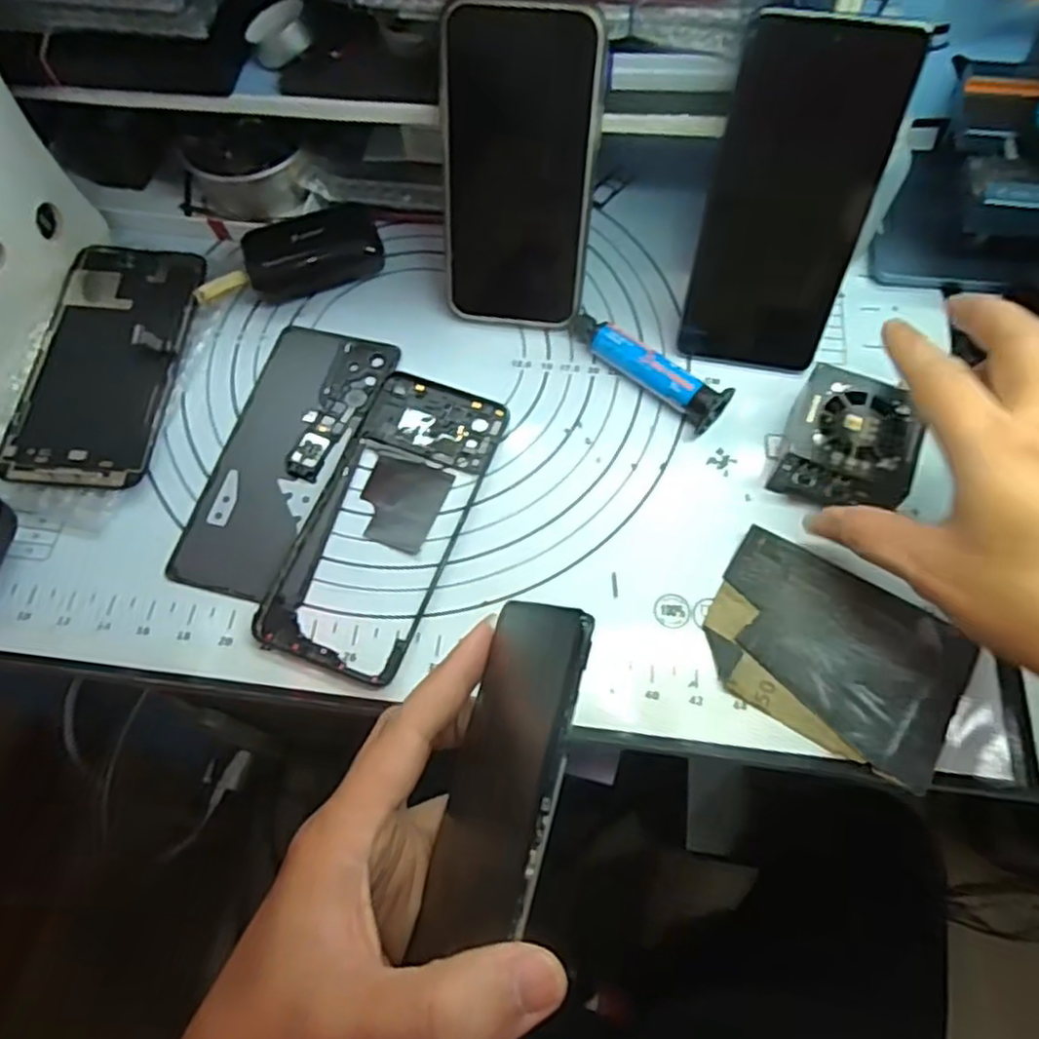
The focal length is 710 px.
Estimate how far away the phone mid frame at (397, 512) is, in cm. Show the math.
Edges: (449, 386), (316, 666)
True size ≈ 15.5 cm
Apparent size = √((449 - 316)² + (666 - 386)²) = 310 px
Depth = focal length × true size / apparent size = 710 × 15.5 / 310 = 35.5 cm
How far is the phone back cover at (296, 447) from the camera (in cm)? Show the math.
Edges: (346, 336), (205, 590)
True size ≈ 15.1 cm
Apparent size = √((346 - 205)² + (590 - 336)²) = 291 px
Depth = focal length × true size / apparent size = 710 × 15.1 / 291 = 36.8 cm
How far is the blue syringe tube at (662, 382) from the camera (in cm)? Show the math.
Edges: (571, 328), (724, 410)
True size ≈ 9.3 cm
Apparent size = √((724 - 571)² + (410 - 328)²) = 174 px
Depth = focal length × true size / apparent size = 710 × 9.3 / 174 = 37.9 cm
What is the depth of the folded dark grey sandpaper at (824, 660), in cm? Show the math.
Edges: (711, 601), (951, 721)
True size ≈ 12.2 cm
Apparent size = √((951 - 711)² + (721 - 601)²) = 268 px
Depth = focal length × true size / apparent size = 710 × 12.2 / 268 = 32.3 cm
